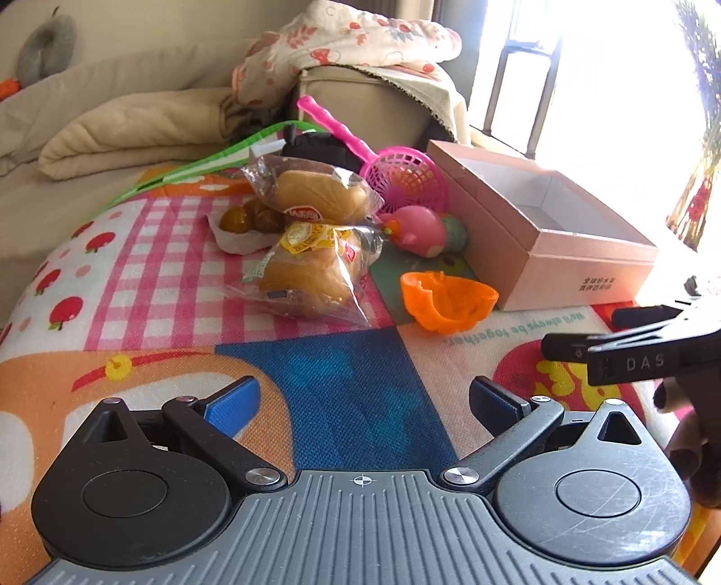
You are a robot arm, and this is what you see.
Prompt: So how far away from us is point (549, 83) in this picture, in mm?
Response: around 1982 millimetres

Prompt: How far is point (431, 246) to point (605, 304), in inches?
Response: around 7.4 inches

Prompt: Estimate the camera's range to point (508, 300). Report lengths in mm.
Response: around 221 millimetres

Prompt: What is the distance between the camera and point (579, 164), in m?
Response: around 2.032 metres

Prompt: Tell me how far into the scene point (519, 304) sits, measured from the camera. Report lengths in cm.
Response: around 22.6 centimetres

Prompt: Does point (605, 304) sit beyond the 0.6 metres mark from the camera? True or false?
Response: false

